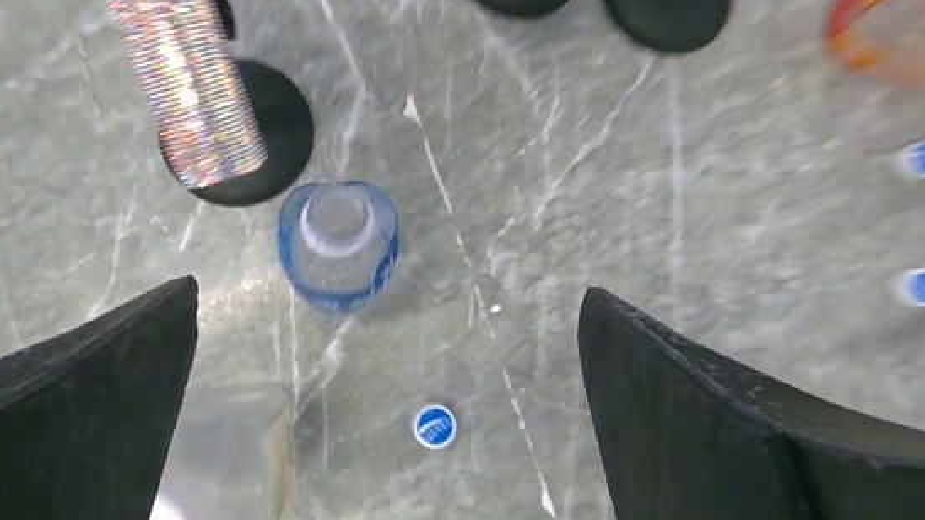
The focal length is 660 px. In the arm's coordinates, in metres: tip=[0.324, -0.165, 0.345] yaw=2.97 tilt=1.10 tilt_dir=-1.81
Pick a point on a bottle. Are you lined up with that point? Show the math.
Bottle: pixel (336, 247)
Going straight down, the gripper lands at: (349, 340)
Error right in the picture ≈ -0.012 m
Error up in the picture ≈ 0.033 m
Picture right, in the arm's axes = (cos(yaw), sin(yaw)) = (cos(2.97), sin(2.97)) = (-0.985, 0.171)
Picture up, in the arm's axes = (-sin(yaw), cos(yaw)) = (-0.171, -0.985)
Move = error right * picture right + error up * picture up = -0.012 * (-0.985, 0.171) + 0.033 * (-0.171, -0.985) = (0.006, -0.035) m
Goal = tip + move = (0.324, -0.165) + (0.006, -0.035) = (0.330, -0.200) m
Length of the move = sqrt(0.006^2 + (-0.035)^2) = 0.036 m
Lined up (within 0.02 m)? 0.036 >= 0.02, so no
